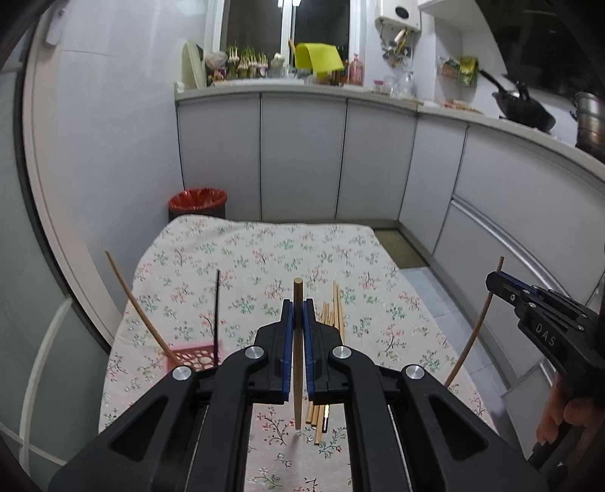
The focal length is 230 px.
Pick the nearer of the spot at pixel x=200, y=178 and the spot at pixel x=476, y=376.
the spot at pixel x=476, y=376
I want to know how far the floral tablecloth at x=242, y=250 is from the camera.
approximately 22.2 inches
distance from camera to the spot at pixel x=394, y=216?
approximately 51.1 inches
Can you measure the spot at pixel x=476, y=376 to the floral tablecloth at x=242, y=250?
approximately 34.7 inches
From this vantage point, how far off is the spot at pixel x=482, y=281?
approximately 26.5 inches
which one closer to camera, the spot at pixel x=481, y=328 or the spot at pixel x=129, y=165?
the spot at pixel x=129, y=165
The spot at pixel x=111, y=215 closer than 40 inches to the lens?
yes
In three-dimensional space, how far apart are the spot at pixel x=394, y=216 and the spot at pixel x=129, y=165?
approximately 52.4 inches
